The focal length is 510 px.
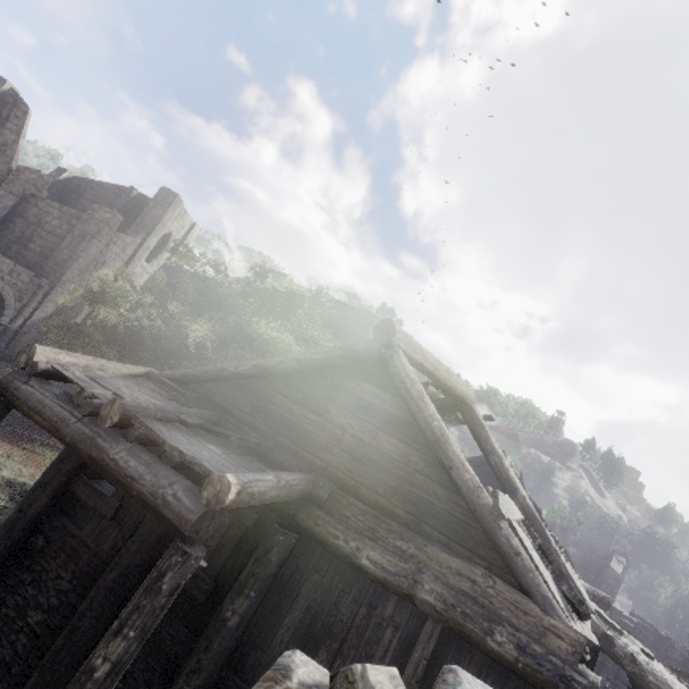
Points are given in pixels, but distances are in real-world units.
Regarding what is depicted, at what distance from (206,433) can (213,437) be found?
18 centimetres

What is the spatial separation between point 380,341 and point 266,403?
2491 millimetres

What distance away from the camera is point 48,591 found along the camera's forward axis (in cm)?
936

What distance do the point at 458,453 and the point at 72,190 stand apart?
4323 centimetres

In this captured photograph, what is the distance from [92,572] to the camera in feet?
30.0

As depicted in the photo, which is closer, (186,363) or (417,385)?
(417,385)

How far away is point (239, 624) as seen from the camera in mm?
7791

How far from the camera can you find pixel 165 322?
77.6 feet

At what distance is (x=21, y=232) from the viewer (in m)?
31.4

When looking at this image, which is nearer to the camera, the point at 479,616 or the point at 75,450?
the point at 479,616

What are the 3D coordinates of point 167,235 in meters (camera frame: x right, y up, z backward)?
(-12.93, 8.16, -39.15)

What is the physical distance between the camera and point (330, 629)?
7.46 m

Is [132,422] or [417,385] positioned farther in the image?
[417,385]

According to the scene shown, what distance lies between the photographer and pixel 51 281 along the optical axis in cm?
3043

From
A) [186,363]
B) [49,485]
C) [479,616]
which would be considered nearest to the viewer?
[479,616]

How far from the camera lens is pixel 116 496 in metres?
9.61

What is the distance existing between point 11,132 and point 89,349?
20.0 metres

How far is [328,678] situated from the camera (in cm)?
309

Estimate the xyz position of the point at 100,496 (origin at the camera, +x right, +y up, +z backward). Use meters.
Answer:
(-4.26, -2.70, -9.69)

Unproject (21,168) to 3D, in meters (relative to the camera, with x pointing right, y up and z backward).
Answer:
(-18.71, 10.36, -31.67)

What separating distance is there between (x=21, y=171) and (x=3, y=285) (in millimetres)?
8025

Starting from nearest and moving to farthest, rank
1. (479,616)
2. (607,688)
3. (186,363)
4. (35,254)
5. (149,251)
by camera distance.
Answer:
(479,616) → (607,688) → (186,363) → (35,254) → (149,251)

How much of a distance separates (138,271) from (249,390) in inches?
1230
